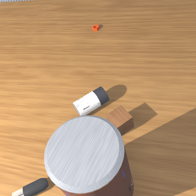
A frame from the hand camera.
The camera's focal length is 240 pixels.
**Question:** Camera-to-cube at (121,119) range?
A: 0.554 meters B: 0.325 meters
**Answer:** B: 0.325 meters

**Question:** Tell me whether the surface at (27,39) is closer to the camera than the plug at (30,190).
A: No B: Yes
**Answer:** A: No

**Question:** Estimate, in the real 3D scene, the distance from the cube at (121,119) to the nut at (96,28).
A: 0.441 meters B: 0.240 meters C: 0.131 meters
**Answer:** B: 0.240 meters

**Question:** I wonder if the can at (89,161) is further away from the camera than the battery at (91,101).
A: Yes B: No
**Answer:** B: No

